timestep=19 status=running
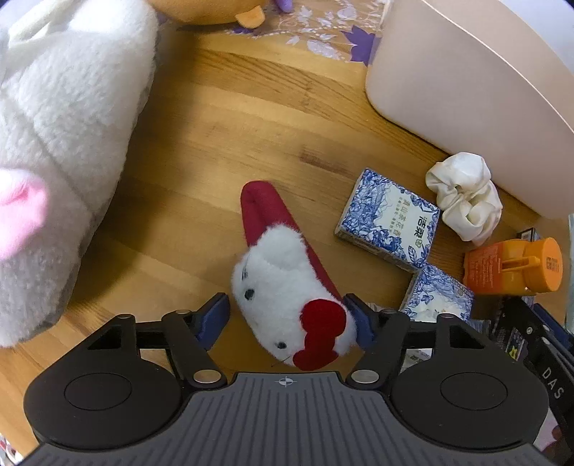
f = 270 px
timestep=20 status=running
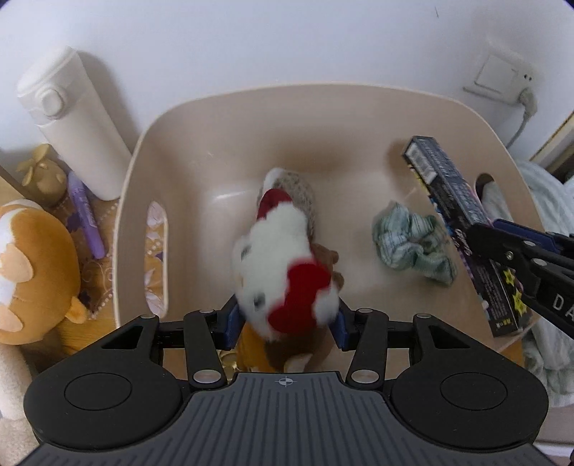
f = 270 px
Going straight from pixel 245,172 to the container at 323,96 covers nine centimetres.
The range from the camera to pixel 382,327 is nine centimetres.
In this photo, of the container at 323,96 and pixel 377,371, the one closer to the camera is pixel 377,371.
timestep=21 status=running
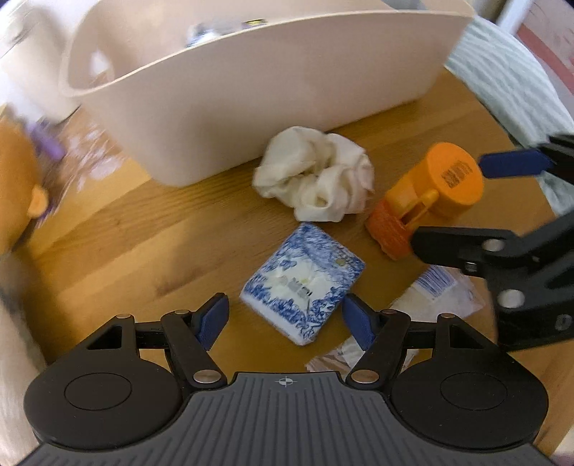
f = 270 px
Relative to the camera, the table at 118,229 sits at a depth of sixteen centimetres.
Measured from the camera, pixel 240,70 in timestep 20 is twenty centimetres away.
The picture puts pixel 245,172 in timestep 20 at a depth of twenty-two centimetres.
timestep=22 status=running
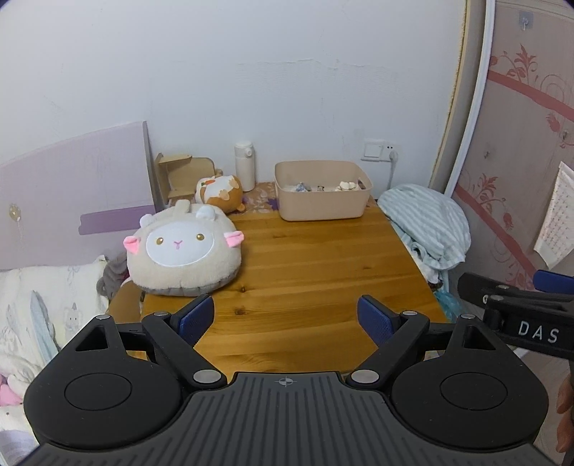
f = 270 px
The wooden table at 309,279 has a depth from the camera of sixty-five centimetres.
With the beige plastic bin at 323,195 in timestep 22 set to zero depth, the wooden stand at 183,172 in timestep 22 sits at thirteen centimetres.
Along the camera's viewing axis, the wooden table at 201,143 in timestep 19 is sixteen centimetres out.
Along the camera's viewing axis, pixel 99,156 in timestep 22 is seventy-four centimetres out.
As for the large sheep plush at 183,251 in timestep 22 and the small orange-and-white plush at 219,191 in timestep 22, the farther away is the small orange-and-white plush.
